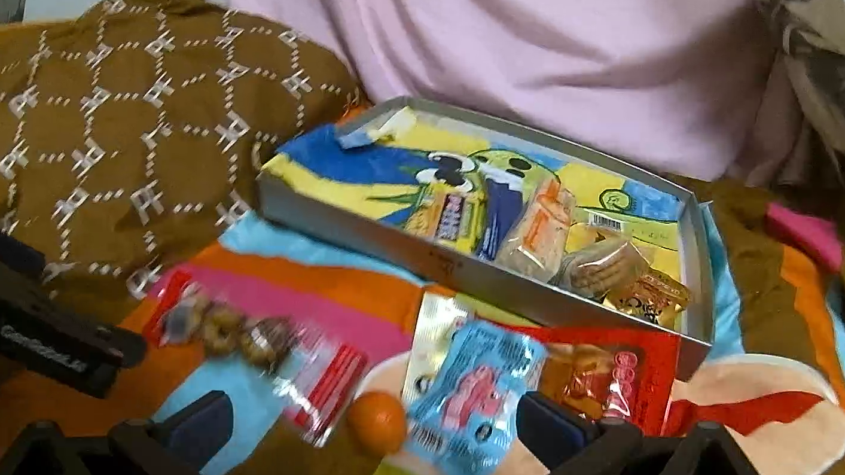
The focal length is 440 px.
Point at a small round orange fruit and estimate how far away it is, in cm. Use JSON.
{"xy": [377, 421], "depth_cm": 22.3}
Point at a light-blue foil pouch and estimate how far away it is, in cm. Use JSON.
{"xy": [470, 401], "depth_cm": 23.5}
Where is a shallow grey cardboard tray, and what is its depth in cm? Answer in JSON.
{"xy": [698, 285], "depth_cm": 27.5}
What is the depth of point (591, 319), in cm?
23.9
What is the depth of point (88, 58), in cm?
35.4
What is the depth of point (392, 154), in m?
0.44
